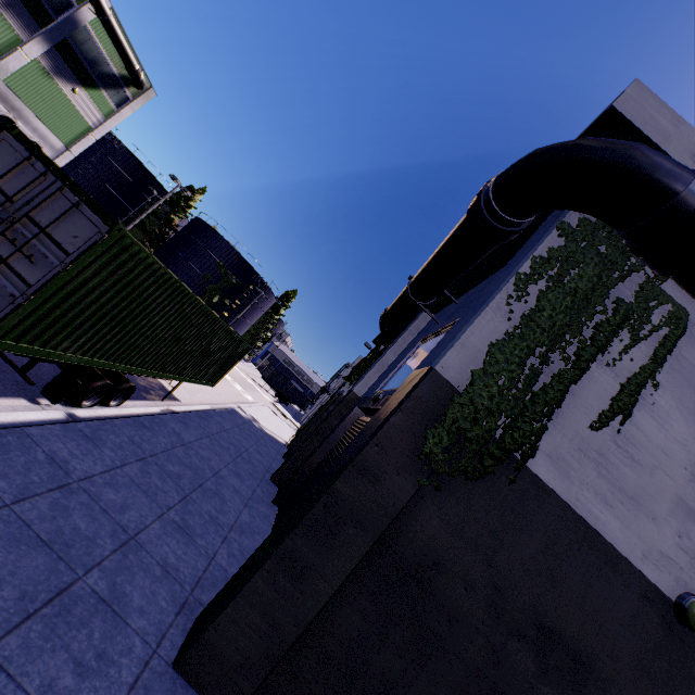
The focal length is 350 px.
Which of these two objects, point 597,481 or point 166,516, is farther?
point 166,516

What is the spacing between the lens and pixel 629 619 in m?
5.27

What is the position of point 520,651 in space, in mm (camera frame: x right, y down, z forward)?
(2510, 4398, 5035)

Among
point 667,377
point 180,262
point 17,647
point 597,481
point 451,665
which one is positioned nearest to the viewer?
point 17,647

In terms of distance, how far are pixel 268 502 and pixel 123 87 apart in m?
39.9

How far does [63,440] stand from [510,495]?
753cm

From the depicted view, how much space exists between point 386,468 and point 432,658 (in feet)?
9.26

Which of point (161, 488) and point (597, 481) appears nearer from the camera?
point (597, 481)

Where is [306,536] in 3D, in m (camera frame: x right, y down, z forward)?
(-0.53, 2.46, 4.51)

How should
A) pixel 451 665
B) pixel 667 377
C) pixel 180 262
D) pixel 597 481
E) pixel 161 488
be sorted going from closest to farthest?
1. pixel 451 665
2. pixel 597 481
3. pixel 667 377
4. pixel 161 488
5. pixel 180 262

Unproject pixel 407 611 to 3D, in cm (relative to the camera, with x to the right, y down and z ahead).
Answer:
(86, 377, 496)

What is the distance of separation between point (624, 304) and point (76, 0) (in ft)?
130

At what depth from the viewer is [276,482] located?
45.9 ft

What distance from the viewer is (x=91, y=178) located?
5116cm

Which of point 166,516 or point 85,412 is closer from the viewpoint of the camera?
point 166,516

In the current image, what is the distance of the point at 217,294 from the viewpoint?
5116cm

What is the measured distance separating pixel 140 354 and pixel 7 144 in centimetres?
446

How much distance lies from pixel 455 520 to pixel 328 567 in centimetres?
202

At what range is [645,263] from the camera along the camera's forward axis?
5.39m

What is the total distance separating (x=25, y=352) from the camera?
5297 mm

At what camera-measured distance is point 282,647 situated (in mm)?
4289

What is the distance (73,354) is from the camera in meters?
6.25

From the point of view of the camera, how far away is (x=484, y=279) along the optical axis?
11.1 m
